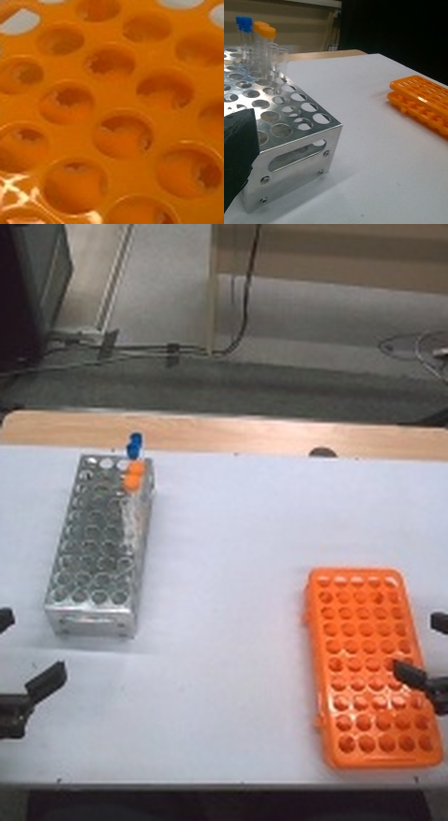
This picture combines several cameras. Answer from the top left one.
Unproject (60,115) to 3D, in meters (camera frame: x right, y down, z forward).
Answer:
(-0.017, 0.001, 0.157)

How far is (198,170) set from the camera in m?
0.143

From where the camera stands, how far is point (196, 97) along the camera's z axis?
0.154 m

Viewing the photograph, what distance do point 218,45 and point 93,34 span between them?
44mm

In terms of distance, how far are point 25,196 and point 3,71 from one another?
2.15 inches

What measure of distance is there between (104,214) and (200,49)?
75 mm

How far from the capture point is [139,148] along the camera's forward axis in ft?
0.491

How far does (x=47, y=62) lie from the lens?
0.550 ft

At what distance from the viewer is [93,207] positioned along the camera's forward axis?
0.443ft

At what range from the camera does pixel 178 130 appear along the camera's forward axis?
14.7cm

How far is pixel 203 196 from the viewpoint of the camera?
13.3cm

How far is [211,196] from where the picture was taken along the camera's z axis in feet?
0.429

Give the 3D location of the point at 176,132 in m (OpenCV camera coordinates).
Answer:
(0.018, 0.006, 0.146)

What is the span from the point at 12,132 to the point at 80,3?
67 millimetres

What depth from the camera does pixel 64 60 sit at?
169 mm

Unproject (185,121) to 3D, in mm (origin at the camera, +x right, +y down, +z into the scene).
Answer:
(21, 3, 149)

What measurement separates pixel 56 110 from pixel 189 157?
4.5 centimetres
